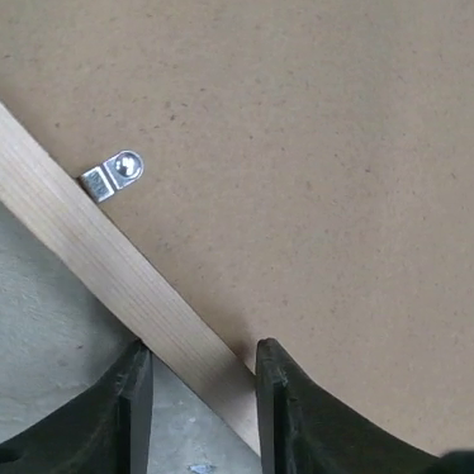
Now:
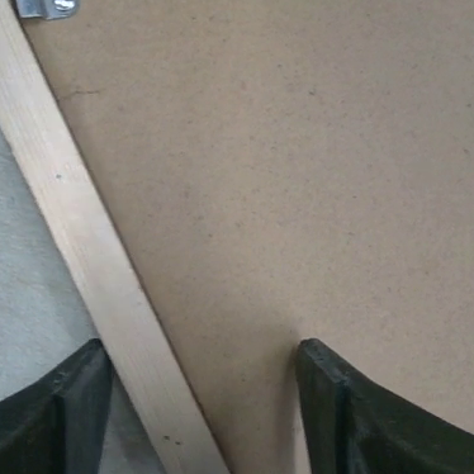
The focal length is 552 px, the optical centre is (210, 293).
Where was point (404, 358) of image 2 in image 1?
[323, 354]
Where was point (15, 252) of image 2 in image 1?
out of view
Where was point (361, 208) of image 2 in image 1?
[311, 207]
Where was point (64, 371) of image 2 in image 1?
on the gripper
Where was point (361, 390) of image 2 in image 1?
on the gripper
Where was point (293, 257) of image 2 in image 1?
[238, 247]
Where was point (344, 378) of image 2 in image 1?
on the gripper
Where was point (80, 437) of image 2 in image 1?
on the gripper
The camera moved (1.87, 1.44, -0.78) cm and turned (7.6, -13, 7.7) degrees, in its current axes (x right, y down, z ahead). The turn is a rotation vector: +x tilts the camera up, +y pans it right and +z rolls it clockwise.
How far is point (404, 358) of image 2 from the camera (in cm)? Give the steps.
In image 1: (323, 354)
Lens distortion: small
With the camera's turn undone = (323, 354) rotated by (-7.6, 13, -7.7) degrees = (480, 411)
Parallax in x = 480 - 404 = 76 px
Pixels from centre = 480 - 210 = 270 px
Depth = (focal length · move right - pixels from centre · move ahead) / parallax = (552 · 1.87 - 270 · (-0.78)) / 76 = (1032.24 - (-210.6)) / 76 = 1242.84 / 76 = 16.4 cm
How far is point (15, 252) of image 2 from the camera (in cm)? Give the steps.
In image 1: out of view, so can't triangulate
Depth by eye ≈ 15.1 cm
